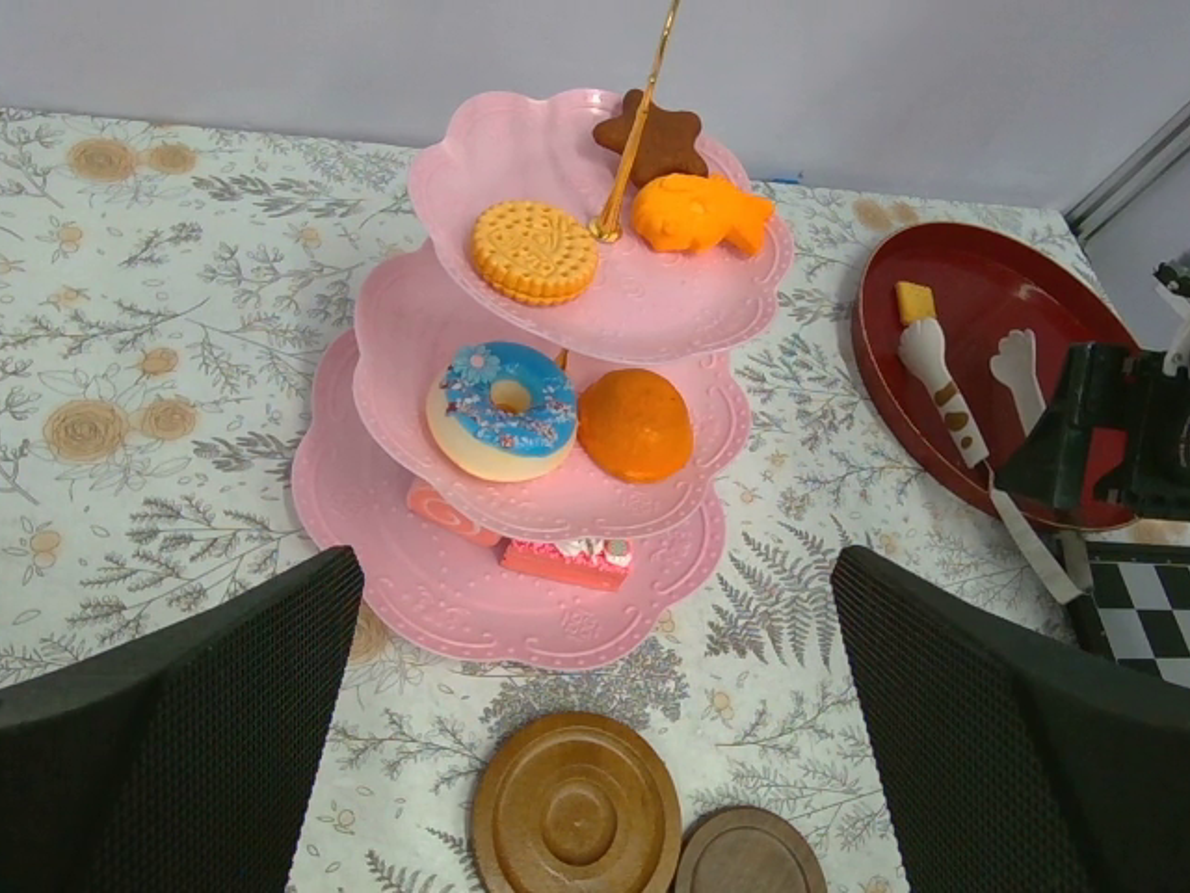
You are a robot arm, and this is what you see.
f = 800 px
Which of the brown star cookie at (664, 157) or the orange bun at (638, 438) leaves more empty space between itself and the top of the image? the orange bun
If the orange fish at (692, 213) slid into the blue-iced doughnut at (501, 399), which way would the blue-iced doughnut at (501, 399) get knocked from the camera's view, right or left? left
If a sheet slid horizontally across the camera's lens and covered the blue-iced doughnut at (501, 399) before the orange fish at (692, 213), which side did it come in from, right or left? left
